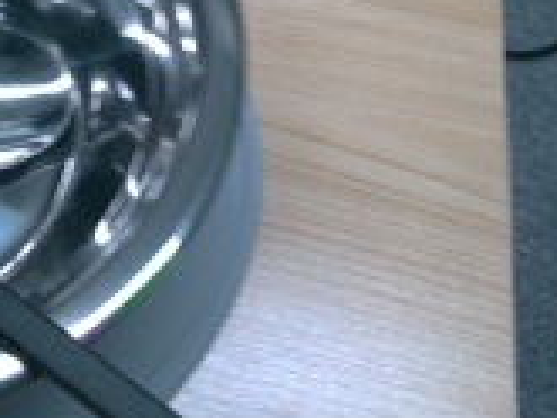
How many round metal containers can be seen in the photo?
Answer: There is one round metal container.
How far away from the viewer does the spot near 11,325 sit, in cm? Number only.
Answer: 9.1
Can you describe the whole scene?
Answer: A round, silvery object with a shiny, reflective interior fills the left side of the slightly blurry view, resting on a light wood-grain surface. A dark strip crosses the lower left corner. Beyond the surface's right edge there is a grey-blue area with a thin dark line, possibly a cable, near the top.
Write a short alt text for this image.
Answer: A shiny, round metallic object sits on a light wood-grain surface near its edge.
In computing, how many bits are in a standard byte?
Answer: A standard byte has eight bits.
